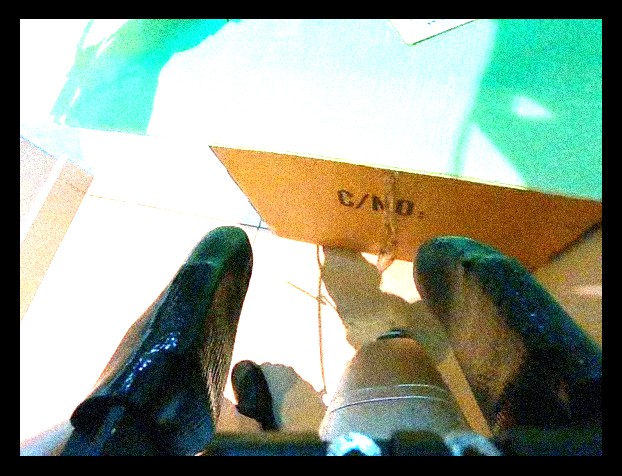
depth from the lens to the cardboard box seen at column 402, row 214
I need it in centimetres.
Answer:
50.7
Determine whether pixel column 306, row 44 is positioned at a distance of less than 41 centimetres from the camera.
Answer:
Yes
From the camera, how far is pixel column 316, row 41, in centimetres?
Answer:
23.2
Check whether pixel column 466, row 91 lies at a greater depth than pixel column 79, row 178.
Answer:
No
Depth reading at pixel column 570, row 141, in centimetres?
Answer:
18.6
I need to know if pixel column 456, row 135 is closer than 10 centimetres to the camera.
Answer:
No
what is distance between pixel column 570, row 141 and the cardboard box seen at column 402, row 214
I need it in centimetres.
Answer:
32.2
